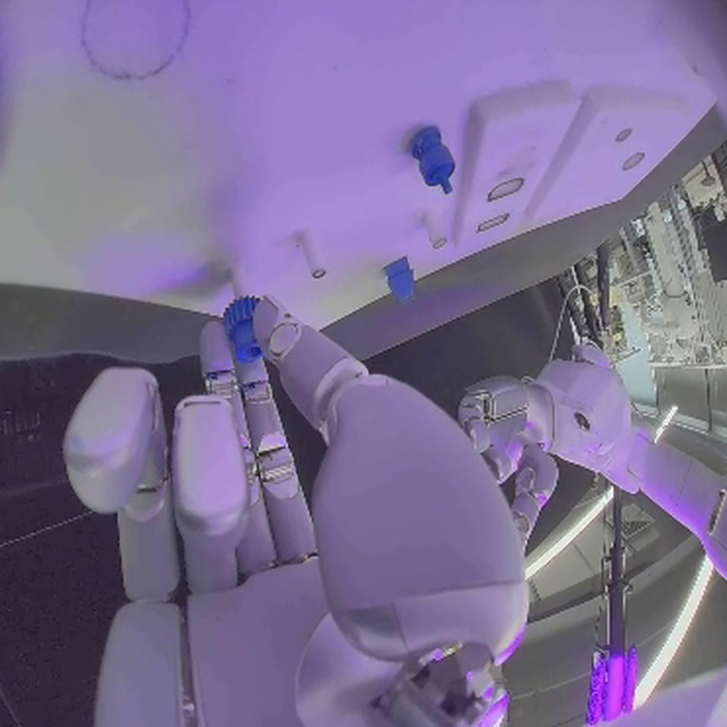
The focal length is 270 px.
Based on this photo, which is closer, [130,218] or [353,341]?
[130,218]

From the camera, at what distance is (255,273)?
137 millimetres

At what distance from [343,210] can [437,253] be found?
12.0cm

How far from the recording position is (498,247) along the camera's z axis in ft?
0.830

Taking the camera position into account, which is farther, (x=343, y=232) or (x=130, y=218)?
(x=343, y=232)

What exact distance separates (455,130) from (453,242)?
4.27 inches

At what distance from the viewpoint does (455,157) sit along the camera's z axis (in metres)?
0.113

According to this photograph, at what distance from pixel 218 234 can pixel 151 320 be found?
0.231 feet

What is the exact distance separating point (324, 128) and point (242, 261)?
0.069 metres

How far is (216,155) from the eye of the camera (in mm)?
66

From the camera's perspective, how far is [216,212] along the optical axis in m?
0.086

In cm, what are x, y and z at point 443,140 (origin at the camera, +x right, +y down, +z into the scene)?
(3.7, -7.8, 10.0)

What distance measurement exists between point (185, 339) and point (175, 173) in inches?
5.20

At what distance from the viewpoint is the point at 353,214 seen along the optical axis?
129mm

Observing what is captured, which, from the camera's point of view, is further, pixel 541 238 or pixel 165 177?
pixel 541 238

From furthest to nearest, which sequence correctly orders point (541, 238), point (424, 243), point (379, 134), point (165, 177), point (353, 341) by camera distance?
1. point (353, 341)
2. point (541, 238)
3. point (424, 243)
4. point (379, 134)
5. point (165, 177)

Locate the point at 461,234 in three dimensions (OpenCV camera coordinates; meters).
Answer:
(0.070, -0.074, 0.178)

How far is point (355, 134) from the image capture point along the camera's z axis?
8.4 cm

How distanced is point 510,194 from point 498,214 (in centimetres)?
2.0

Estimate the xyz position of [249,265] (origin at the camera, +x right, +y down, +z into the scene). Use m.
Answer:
(-0.058, -0.042, 0.128)

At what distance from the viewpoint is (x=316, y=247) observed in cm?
12.8

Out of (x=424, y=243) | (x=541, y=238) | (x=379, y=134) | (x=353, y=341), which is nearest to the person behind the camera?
(x=379, y=134)

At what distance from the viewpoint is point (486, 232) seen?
0.620 feet
